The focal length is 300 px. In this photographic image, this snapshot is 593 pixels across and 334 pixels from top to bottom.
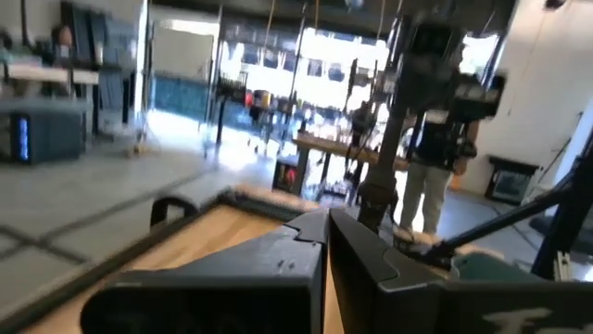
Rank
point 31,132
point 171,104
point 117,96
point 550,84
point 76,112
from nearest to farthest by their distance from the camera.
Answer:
point 31,132, point 76,112, point 550,84, point 117,96, point 171,104

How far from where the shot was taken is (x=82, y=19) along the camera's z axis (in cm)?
387.1

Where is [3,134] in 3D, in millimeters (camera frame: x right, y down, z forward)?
(-2800, -341, 2811)

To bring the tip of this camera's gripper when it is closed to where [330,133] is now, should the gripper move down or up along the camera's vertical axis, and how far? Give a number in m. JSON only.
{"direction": "up", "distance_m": 0.294}

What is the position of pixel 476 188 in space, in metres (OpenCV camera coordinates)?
(2.503, 0.263, 4.210)

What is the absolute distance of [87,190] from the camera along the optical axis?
2603 millimetres

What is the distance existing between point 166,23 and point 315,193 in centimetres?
356.1

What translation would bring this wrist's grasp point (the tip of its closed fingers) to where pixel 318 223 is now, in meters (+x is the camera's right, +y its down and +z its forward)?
(-0.004, -0.003, -0.020)

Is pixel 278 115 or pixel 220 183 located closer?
pixel 220 183

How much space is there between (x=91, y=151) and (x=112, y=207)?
5.202ft

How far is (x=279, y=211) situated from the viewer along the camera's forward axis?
2.510 feet

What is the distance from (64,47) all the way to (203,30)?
5.569 ft

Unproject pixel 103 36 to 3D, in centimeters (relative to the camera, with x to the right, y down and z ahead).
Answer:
(-265.3, -180.3, 401.4)

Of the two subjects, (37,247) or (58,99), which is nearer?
(37,247)

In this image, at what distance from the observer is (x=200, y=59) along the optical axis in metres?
4.28

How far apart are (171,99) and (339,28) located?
8.740ft

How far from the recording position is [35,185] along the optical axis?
2.51 m

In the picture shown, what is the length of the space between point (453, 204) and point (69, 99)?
4746 millimetres

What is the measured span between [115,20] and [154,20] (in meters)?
0.53

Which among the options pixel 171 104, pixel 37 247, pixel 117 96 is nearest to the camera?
pixel 37 247

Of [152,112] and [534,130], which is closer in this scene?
[534,130]

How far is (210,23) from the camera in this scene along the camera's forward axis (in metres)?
4.24

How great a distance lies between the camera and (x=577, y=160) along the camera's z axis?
557 millimetres

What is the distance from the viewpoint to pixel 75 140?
315.6cm

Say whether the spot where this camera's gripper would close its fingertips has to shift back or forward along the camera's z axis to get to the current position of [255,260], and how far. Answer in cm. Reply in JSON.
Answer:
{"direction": "back", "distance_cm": 5.0}

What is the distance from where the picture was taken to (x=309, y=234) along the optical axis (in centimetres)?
8.1

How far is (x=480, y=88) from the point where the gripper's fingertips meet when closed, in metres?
0.34
